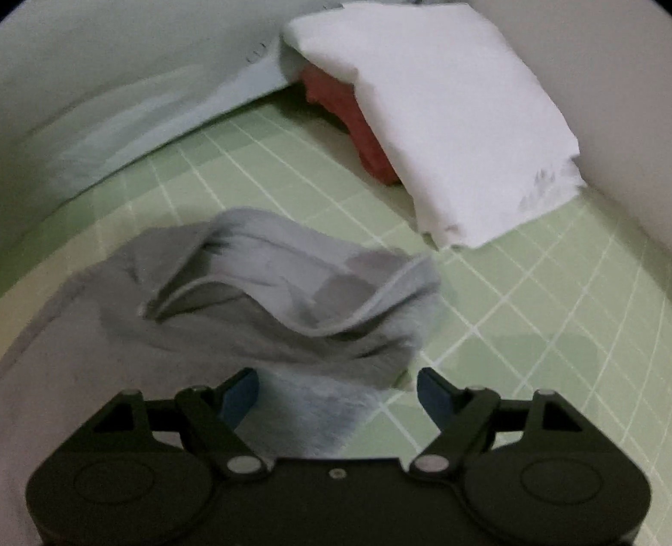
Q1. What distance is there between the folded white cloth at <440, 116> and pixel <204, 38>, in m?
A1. 0.247 meters

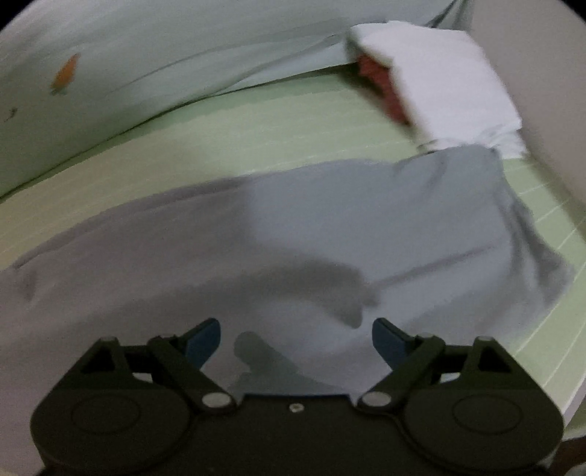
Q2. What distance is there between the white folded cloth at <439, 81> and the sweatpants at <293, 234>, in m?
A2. 0.358 meters

